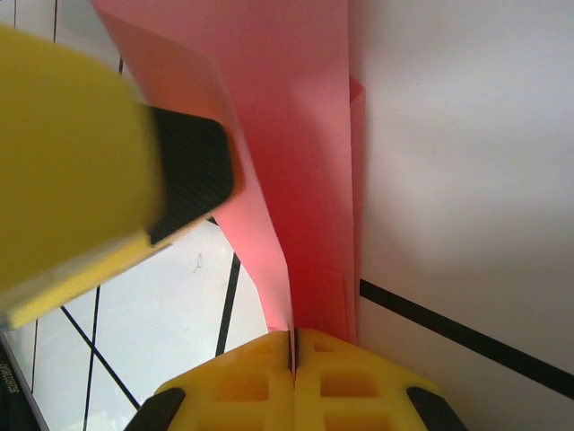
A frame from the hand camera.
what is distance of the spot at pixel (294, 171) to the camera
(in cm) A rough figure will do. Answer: Roughly 9 centimetres from the viewpoint.
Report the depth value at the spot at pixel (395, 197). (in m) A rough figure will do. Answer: 0.08 metres, roughly.
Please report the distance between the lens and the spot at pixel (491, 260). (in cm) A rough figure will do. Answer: The depth is 7 centimetres.
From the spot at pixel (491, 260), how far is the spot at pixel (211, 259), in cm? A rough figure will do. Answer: Close to 9 centimetres.
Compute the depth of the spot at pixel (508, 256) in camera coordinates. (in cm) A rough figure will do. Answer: Depth: 6 centimetres.
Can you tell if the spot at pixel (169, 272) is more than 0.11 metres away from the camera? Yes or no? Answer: yes
